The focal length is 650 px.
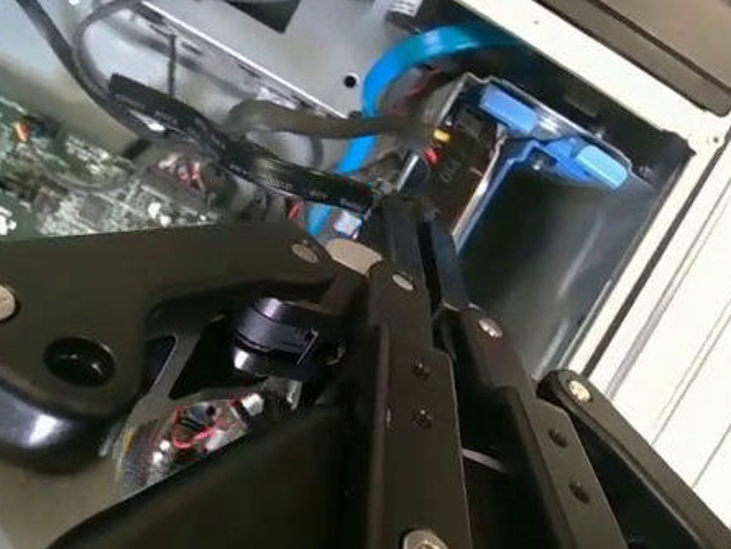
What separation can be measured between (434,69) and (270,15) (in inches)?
2.85

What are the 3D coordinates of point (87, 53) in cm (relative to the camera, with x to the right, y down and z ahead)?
(-13.3, -10.6, 31.4)

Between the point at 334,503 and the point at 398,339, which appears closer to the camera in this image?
the point at 334,503

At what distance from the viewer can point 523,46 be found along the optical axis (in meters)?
0.19

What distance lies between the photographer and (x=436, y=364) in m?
0.10

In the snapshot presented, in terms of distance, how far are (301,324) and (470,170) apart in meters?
0.10

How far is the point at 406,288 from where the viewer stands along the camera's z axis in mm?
125

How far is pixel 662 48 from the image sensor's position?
0.576 ft

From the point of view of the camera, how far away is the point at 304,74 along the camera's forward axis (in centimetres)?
23.8

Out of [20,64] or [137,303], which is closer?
[137,303]

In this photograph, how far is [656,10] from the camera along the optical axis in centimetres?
17.3

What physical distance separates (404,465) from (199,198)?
26.2 cm

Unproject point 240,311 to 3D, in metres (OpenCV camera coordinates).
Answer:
(-0.020, 0.006, 0.106)

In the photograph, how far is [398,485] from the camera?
0.07 meters

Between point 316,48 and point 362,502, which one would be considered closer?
point 362,502

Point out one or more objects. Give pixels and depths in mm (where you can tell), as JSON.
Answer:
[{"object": "blue carrier", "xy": [547, 142], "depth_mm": 214}, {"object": "blue wire", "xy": [408, 50]}, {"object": "flat black disk wire", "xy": [289, 176]}]

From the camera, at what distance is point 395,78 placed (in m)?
0.19
